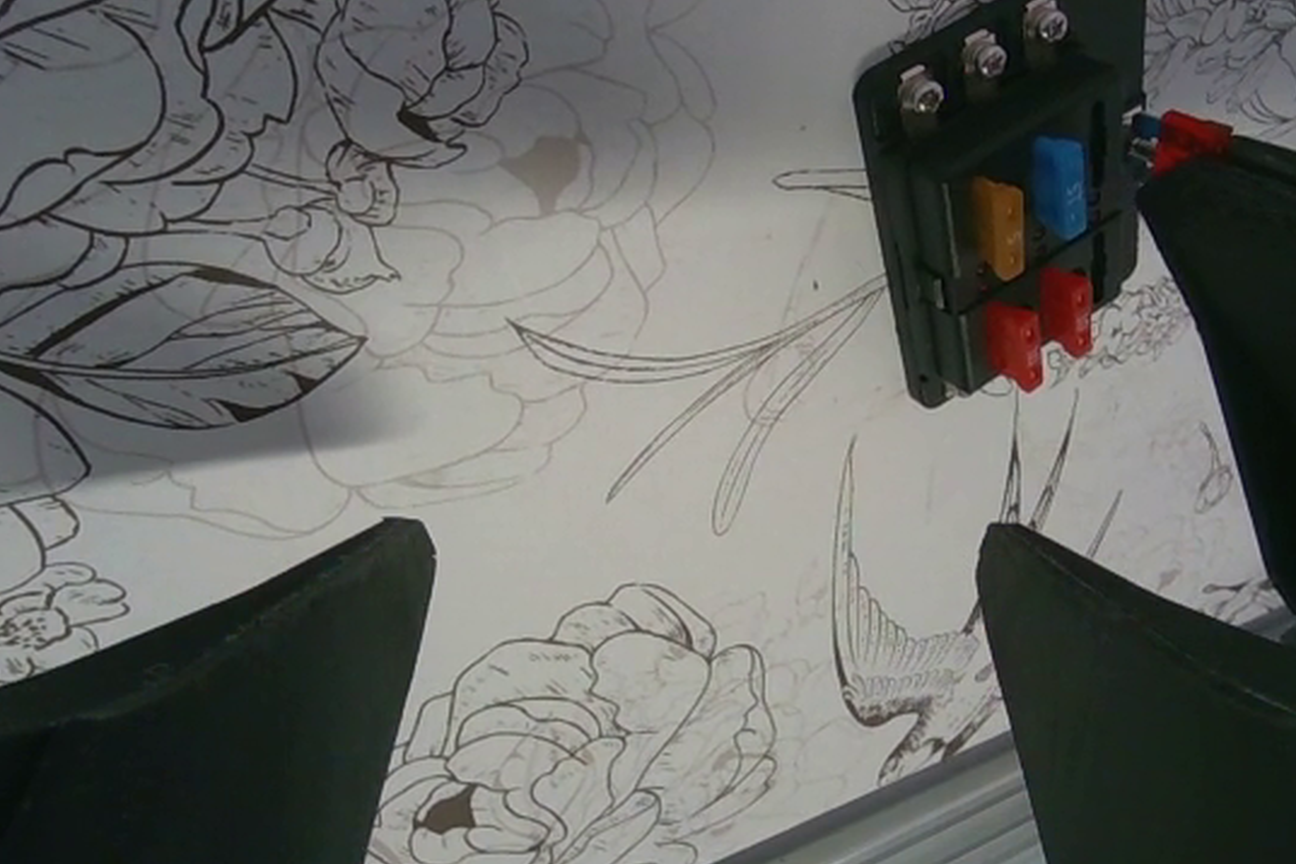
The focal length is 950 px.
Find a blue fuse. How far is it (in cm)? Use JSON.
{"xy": [1053, 182], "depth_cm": 18.2}
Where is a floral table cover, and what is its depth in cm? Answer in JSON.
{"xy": [544, 206], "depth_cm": 15.7}
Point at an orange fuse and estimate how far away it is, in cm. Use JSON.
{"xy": [997, 225], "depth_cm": 18.2}
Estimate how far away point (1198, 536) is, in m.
0.36
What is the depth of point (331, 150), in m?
0.14
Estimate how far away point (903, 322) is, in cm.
20.9
